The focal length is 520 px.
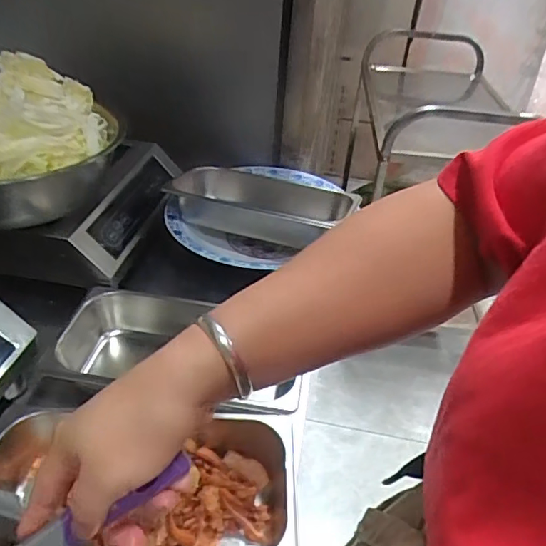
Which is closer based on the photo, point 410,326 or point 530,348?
point 530,348

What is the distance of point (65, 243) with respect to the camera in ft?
2.396

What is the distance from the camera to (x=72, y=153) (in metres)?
0.698

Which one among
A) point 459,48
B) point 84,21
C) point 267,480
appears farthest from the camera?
point 459,48

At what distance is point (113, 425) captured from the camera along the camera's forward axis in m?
0.276

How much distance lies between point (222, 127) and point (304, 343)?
3.324ft

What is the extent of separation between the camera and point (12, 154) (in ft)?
2.133

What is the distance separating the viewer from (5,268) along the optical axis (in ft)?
2.598

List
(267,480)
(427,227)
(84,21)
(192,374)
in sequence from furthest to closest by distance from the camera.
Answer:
(84,21), (267,480), (427,227), (192,374)

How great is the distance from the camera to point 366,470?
1.483m

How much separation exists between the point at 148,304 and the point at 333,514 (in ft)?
3.123

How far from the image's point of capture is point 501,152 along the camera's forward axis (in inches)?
12.51

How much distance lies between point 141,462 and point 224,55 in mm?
790

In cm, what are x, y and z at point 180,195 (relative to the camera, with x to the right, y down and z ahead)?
(-15.5, -13.0, 87.3)

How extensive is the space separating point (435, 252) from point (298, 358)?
0.356 ft

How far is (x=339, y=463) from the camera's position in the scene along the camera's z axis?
149.4 centimetres

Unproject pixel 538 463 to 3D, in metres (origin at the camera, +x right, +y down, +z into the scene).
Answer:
(0.097, 0.070, 0.190)

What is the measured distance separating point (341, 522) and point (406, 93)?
1.612 metres

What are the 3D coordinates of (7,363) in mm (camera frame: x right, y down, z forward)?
(-314, 107, 614)

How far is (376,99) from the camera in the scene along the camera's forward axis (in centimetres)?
199.8

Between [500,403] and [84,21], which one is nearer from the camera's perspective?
[500,403]

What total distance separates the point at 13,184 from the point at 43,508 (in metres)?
0.470

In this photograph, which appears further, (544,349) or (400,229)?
(400,229)
